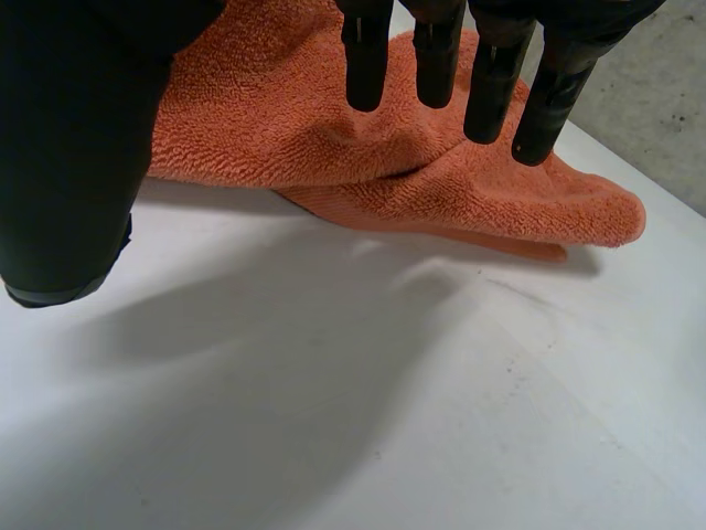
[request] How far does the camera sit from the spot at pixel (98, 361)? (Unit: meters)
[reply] 0.120m or so.
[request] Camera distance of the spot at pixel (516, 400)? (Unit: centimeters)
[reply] 17.5cm.
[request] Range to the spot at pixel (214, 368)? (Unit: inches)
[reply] I'd estimate 5.2in.
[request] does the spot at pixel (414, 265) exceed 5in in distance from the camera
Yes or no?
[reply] yes
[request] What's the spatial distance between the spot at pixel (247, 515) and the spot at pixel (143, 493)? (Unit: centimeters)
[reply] Looks like 2.6cm.
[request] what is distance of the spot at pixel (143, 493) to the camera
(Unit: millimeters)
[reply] That's 105mm.
